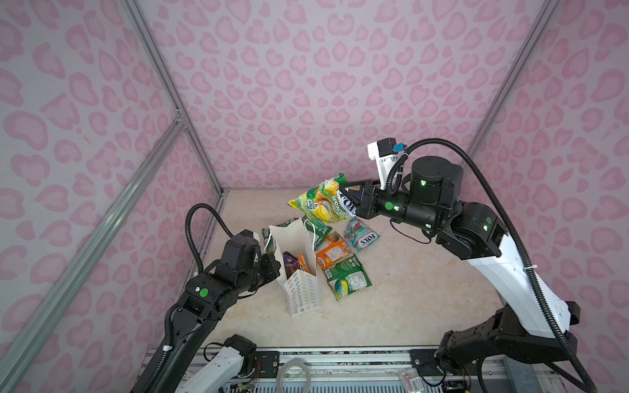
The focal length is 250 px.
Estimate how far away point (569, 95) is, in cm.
68.6
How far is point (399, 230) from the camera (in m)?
1.07
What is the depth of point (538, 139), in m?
0.79
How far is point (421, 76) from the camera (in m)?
0.88
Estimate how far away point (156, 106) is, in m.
0.82
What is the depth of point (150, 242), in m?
0.79
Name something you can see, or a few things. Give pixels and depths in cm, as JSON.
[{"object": "small clear plastic packet", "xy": [410, 380], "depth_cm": 70.1}, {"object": "clear coiled tube", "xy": [300, 362], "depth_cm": 70.8}, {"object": "aluminium frame strut", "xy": [177, 123], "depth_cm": 90.2}]
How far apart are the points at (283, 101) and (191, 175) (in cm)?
49.8
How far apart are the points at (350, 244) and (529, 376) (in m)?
0.66
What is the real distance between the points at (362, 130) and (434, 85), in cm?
30.3
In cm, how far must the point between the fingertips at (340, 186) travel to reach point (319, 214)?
8.8
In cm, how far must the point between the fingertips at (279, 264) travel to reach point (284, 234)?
10.8
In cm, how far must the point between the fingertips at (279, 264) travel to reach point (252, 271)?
15.0
